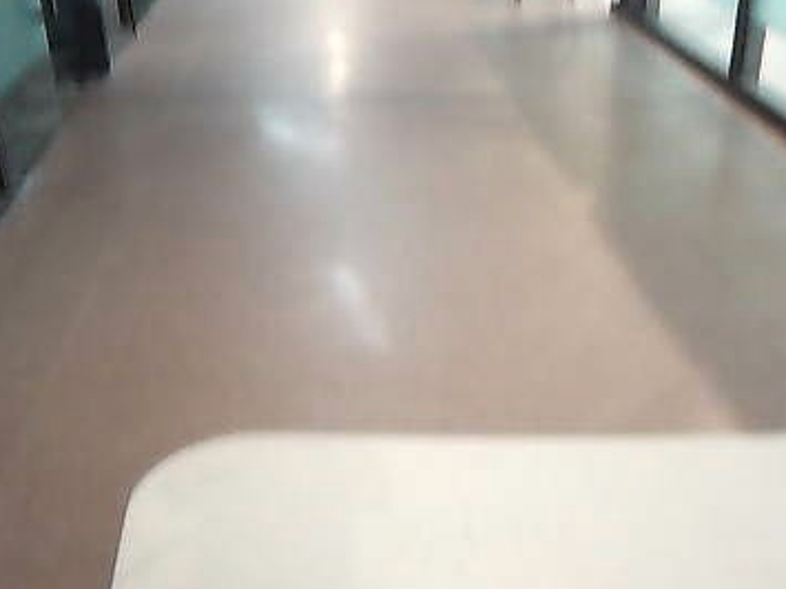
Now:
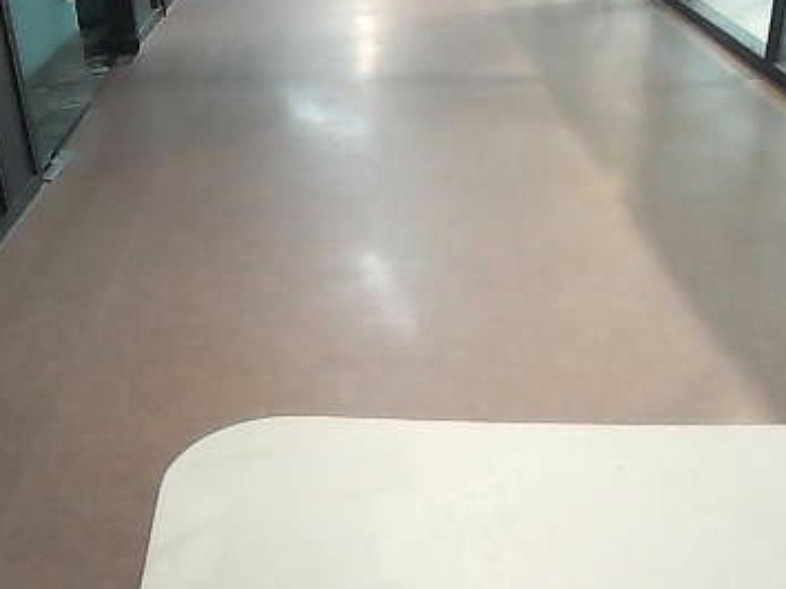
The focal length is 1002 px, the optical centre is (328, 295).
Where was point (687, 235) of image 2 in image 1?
[655, 250]
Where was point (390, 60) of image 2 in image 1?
[360, 79]
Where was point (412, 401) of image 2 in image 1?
[386, 417]
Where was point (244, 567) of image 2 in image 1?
[214, 585]
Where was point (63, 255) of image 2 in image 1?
[33, 274]
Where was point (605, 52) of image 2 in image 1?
[573, 69]
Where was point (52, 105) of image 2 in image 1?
[21, 124]
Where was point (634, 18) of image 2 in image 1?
[600, 37]
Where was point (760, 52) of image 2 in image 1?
[724, 69]
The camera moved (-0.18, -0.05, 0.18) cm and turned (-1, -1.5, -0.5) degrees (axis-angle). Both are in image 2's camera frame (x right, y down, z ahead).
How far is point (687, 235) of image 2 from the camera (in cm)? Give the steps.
Match in image 1: (655, 250)
Lens distortion: small
Without the rotation = (655, 250) rotated by (1, 1.5, 0.5) degrees = (685, 235)
Parallax in x = 685 - 687 = -2 px, too small to triangulate
Depth: about 232.8 cm
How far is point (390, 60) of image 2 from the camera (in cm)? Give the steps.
Match in image 1: (360, 79)
Lens distortion: small
Without the rotation = (360, 79) rotated by (1, 1.5, 0.5) degrees = (388, 61)
Parallax in x = 388 - 390 = -2 px, too small to triangulate
Depth: about 376.8 cm
